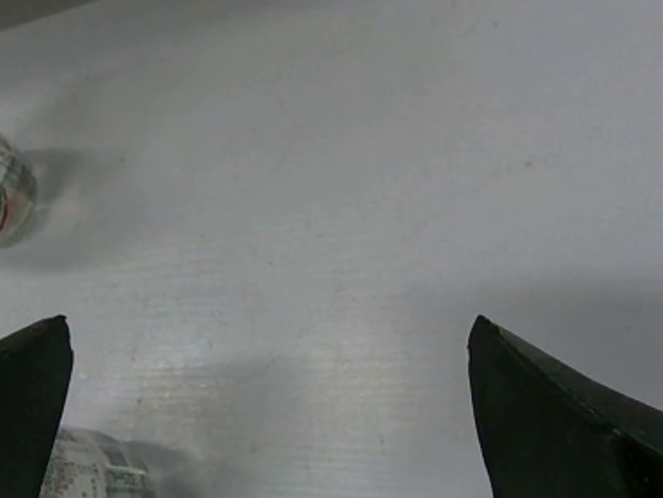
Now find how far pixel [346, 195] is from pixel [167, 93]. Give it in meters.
0.120 meters
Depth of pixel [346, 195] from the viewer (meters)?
0.310 meters
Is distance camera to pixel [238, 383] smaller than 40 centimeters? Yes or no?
yes
